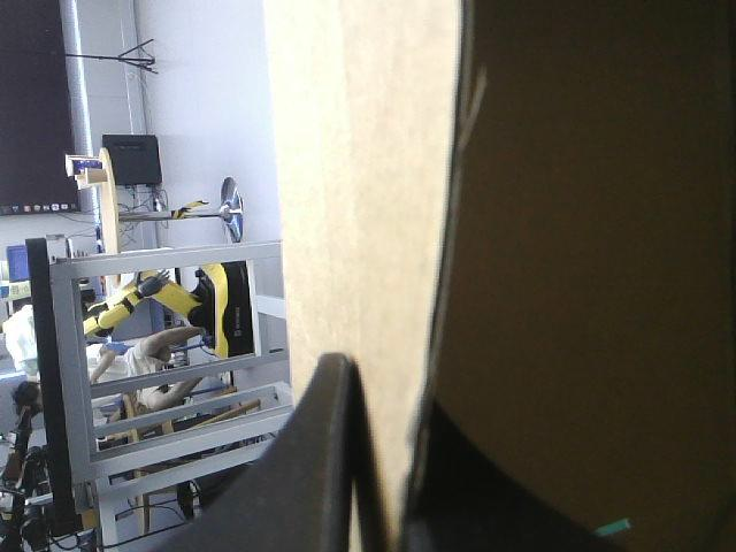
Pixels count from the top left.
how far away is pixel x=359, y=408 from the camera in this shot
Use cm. ~10.0 centimeters
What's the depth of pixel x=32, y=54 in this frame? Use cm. ~444.3 centimeters
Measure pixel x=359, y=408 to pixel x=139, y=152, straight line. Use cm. ~479.2 centimeters
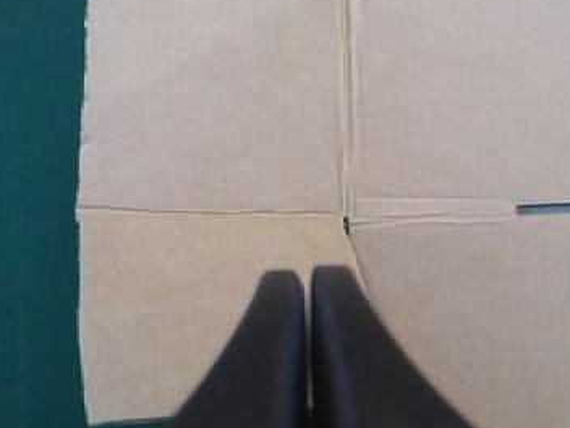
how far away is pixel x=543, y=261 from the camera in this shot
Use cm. ~27.3 centimeters
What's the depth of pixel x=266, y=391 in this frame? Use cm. ~8.6 centimeters
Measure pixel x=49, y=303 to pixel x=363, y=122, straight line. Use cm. ~14.4 centimeters
